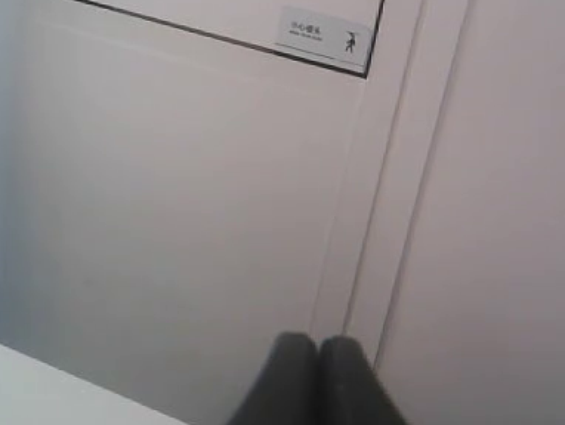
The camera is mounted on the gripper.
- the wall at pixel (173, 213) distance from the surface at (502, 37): 55 centimetres
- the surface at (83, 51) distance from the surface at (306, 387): 111 centimetres
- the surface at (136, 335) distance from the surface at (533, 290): 65 centimetres
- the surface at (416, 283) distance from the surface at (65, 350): 65 centimetres
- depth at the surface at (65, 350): 130 centimetres
